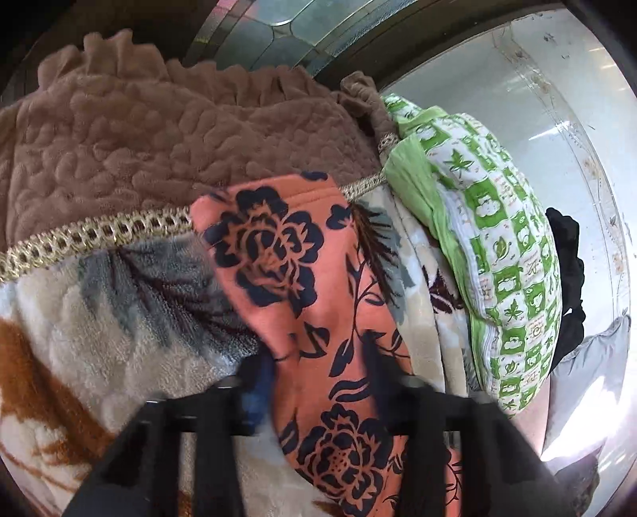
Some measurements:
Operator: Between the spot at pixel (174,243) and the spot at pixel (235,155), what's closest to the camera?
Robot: The spot at pixel (174,243).
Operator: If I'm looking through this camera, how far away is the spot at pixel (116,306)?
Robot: 7.8 cm.
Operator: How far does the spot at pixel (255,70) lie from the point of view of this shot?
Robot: 16.7 cm.
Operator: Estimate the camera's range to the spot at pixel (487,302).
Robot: 23.9 cm.
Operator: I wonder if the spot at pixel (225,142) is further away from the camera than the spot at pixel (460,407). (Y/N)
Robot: Y.
